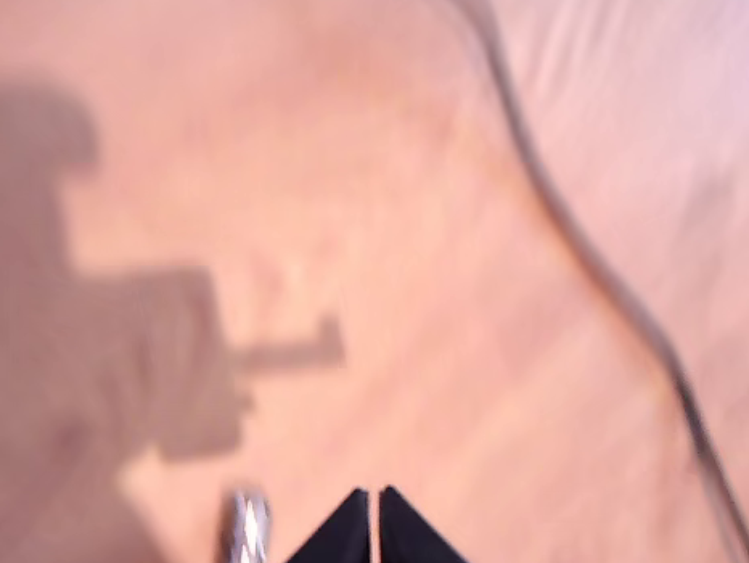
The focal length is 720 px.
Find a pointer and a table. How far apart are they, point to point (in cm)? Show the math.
Pointer: at (245, 549), depth ~ 27.8 cm
Table: at (466, 166), depth ~ 31.4 cm
Offset in the image plane ~ 18.0 cm
Depth offset = 31.4 - 27.8 = 3.6 cm
Total distance = sqrt(offset in the image plane**2 + depth offset**2) = sqrt(18.0**2 + 3.6**2) = 18.4 cm
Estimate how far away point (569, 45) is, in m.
0.330
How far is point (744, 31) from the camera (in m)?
0.356
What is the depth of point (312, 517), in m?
0.287
